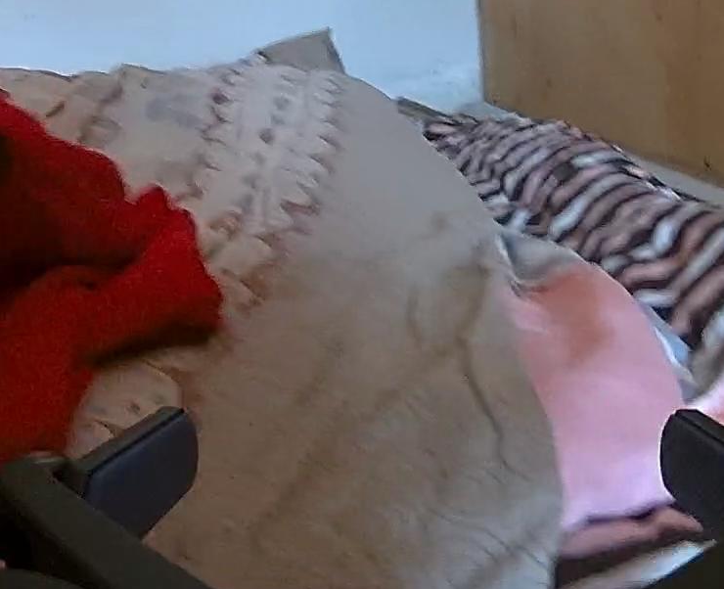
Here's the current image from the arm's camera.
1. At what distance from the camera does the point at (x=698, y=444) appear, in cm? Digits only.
10.9
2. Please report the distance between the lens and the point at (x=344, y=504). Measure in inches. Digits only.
7.2
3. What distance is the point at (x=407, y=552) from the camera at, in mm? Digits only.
172
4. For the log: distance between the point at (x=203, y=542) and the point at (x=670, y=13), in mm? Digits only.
865
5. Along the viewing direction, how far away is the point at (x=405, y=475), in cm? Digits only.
19.7
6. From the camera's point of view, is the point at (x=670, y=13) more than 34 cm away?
Yes.
